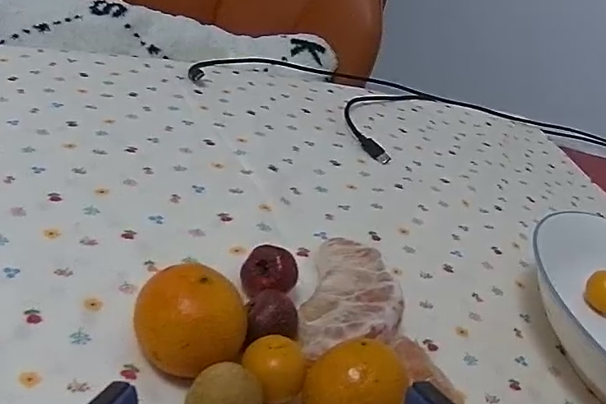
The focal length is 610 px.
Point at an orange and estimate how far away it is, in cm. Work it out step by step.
Pixel: (187, 308)
Edge pixels: (138, 341), (240, 296)
Span in pixels = sqrt((240 - 138)**2 + (341 - 296)**2) = 111 px
True span ~ 4.0 cm
Depth = focal length * true span / span in pixels = 610 * 4.0 / 111 = 22.0 cm
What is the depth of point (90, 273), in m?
0.258
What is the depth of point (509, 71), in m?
1.323
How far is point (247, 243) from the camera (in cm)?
30.8
